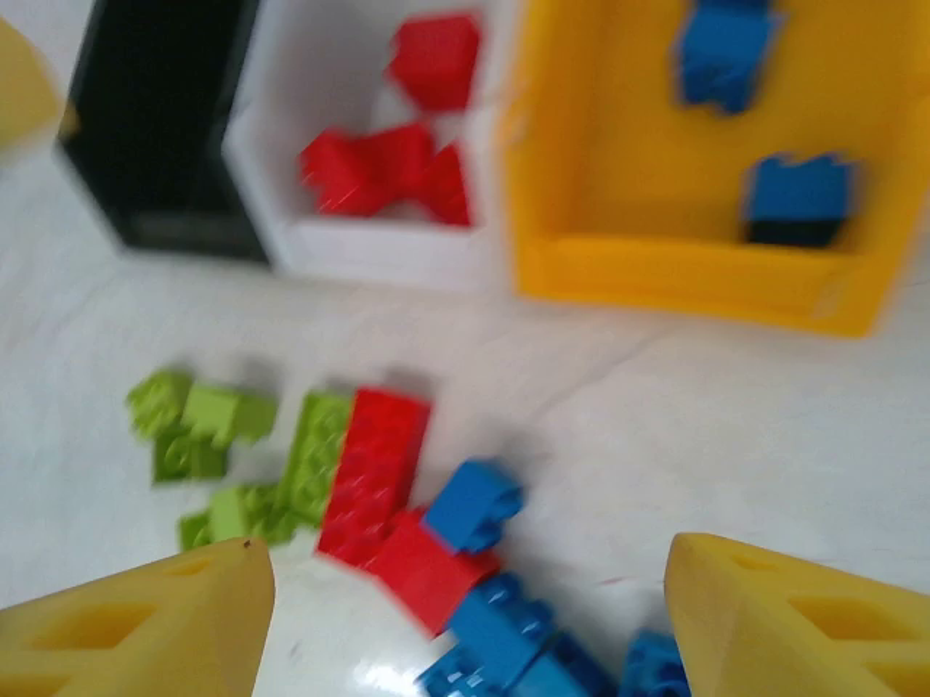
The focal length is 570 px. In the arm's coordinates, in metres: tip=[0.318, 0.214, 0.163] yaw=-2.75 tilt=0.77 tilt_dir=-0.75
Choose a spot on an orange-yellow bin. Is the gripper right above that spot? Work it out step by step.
Orange-yellow bin: pixel (628, 177)
Going straight down, the gripper lands at: (607, 514)
Offset right in the picture: about 0.020 m
Offset up in the picture: about 0.139 m
Picture right, in the arm's axes = (cos(yaw), sin(yaw)) = (cos(-2.75), sin(-2.75)) = (-0.924, -0.382)
Picture up, in the arm's axes = (-sin(yaw), cos(yaw)) = (0.382, -0.924)
Move = offset right * picture right + offset up * picture up = 0.020 * (-0.924, -0.382) + 0.139 * (0.382, -0.924) = (0.035, -0.136) m
New position = tip + move = (0.318, 0.214) + (0.035, -0.136) = (0.353, 0.078) m
Distance to move = sqrt(0.035^2 + (-0.136)^2) = 0.140 m
Lined up (within 0.02 m)? 0.140 >= 0.02, so no
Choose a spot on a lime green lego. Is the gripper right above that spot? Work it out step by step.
Lime green lego: pixel (305, 487)
Going straight down, the gripper lands at: (607, 514)
Offset right in the picture: about -0.140 m
Offset up in the picture: about 0.011 m
Picture right, in the arm's axes = (cos(yaw), sin(yaw)) = (cos(-2.75), sin(-2.75)) = (-0.924, -0.382)
Picture up, in the arm's axes = (-sin(yaw), cos(yaw)) = (0.382, -0.924)
Move = offset right * picture right + offset up * picture up = -0.140 * (-0.924, -0.382) + 0.011 * (0.382, -0.924) = (0.134, 0.043) m
New position = tip + move = (0.318, 0.214) + (0.134, 0.043) = (0.452, 0.257) m
Distance to move = sqrt(0.134^2 + 0.043^2) = 0.141 m
Lined up (within 0.02 m)? 0.141 >= 0.02, so no
